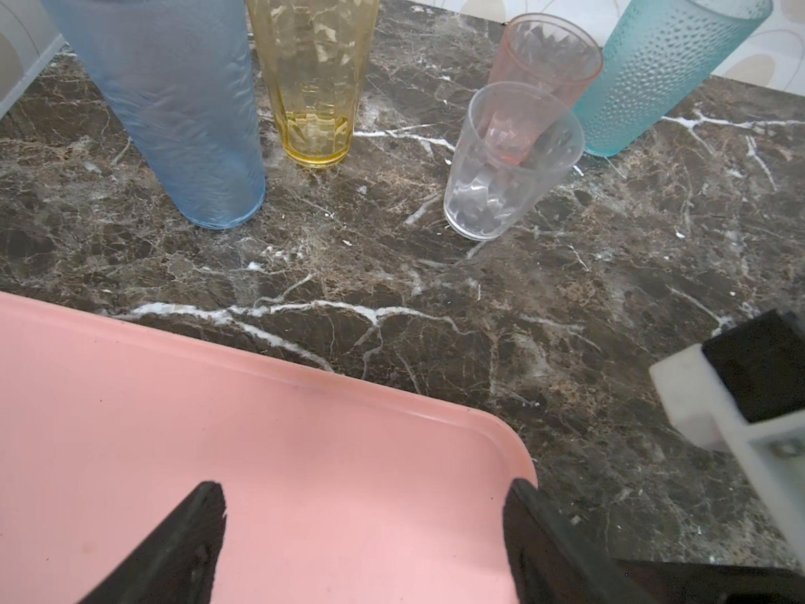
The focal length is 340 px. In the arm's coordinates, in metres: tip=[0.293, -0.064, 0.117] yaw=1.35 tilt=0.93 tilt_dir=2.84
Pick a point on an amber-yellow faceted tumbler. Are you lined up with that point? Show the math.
Amber-yellow faceted tumbler: pixel (312, 37)
Going straight down, the gripper lands at: (335, 497)
Error right in the image ≈ -0.025 m
Error up in the image ≈ 0.222 m
Image right, in the arm's axes = (cos(yaw), sin(yaw)) = (cos(1.35), sin(1.35)) = (0.219, 0.976)
Image up, in the arm's axes = (-sin(yaw), cos(yaw)) = (-0.976, 0.219)
Move = error right × image right + error up × image up = -0.025 × (0.219, 0.976) + 0.222 × (-0.976, 0.219) = (-0.222, 0.024) m
New position = tip + move = (0.293, -0.064) + (-0.222, 0.024) = (0.071, -0.040) m
Length of the move = √((-0.222)² + 0.024²) = 0.223 m
Lined up (within 0.02 m)? 0.223 ≥ 0.02, so no
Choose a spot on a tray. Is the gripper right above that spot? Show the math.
Tray: pixel (56, 420)
Going straight down, the gripper lands at: (335, 497)
Error right in the image ≈ -0.158 m
Error up in the image ≈ 0.037 m
Image right, in the arm's axes = (cos(yaw), sin(yaw)) = (cos(1.35), sin(1.35)) = (0.219, 0.976)
Image up, in the arm's axes = (-sin(yaw), cos(yaw)) = (-0.976, 0.219)
Move = error right × image right + error up × image up = -0.158 × (0.219, 0.976) + 0.037 × (-0.976, 0.219) = (-0.071, -0.146) m
New position = tip + move = (0.293, -0.064) + (-0.071, -0.146) = (0.222, -0.210) m
Length of the move = √((-0.071)² + (-0.146)²) = 0.162 m
Lined up (within 0.02 m)? 0.162 ≥ 0.02, so no
